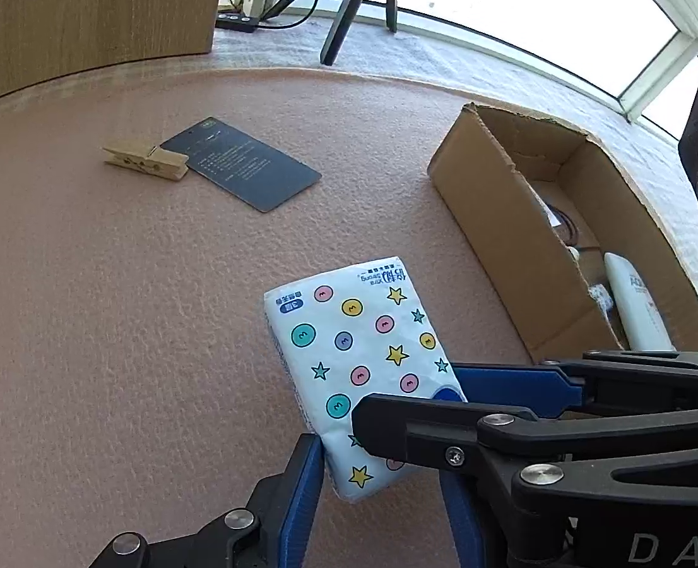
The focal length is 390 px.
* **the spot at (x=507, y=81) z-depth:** 0.496 meters
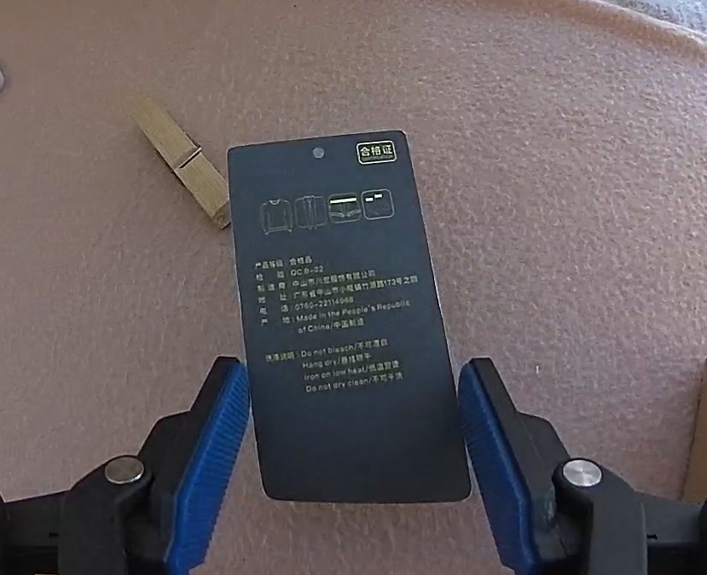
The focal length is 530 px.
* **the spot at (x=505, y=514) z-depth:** 0.081 meters
